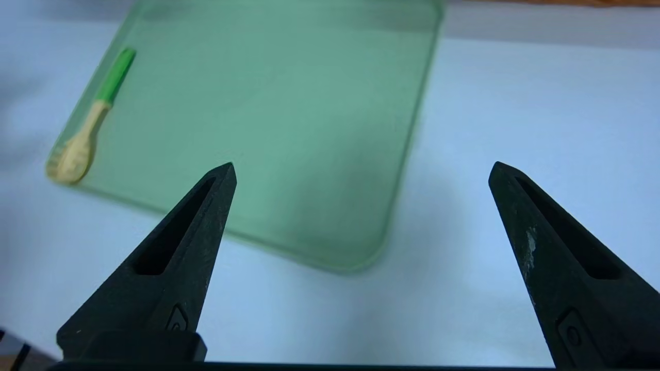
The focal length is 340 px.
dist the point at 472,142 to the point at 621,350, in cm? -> 21.6 cm
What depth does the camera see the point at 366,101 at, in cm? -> 29.3 cm
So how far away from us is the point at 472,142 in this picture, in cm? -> 25.8 cm
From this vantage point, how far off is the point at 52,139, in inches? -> 15.3 in
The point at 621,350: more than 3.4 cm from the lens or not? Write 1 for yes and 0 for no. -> 1
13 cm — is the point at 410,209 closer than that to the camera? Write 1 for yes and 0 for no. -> 0
